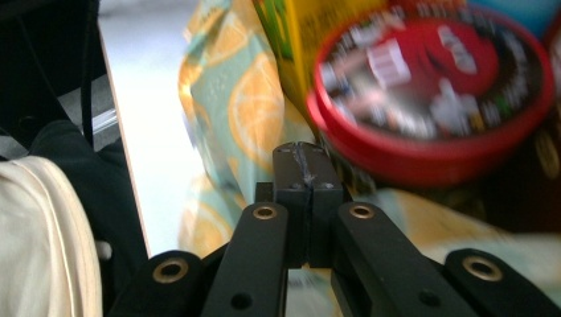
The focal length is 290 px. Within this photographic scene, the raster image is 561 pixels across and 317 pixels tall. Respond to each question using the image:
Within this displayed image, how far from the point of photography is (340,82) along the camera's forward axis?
0.287 feet

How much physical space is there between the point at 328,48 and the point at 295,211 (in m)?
0.06

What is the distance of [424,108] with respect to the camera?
7.5 cm

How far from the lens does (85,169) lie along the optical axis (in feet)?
0.80

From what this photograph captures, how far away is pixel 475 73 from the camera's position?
0.07 metres

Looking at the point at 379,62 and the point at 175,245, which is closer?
the point at 379,62

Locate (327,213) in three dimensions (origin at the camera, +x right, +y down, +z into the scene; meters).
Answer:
(0.014, 0.015, 0.081)

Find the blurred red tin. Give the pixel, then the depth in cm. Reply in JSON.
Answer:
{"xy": [430, 85], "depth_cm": 7.8}

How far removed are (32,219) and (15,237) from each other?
0.68 inches

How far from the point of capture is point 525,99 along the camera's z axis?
7.0 centimetres

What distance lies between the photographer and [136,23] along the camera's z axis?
28.4 centimetres

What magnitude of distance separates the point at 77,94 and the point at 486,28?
1.49m

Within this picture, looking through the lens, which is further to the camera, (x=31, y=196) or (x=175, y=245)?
(x=31, y=196)

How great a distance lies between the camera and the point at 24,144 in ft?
1.19

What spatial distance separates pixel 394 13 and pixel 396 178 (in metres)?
0.06

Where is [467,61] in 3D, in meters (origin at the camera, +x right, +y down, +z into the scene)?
(0.052, -0.027, 0.078)

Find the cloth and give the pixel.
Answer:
[238, 112]

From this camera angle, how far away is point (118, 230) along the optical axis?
204mm

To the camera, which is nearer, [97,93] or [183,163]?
[183,163]
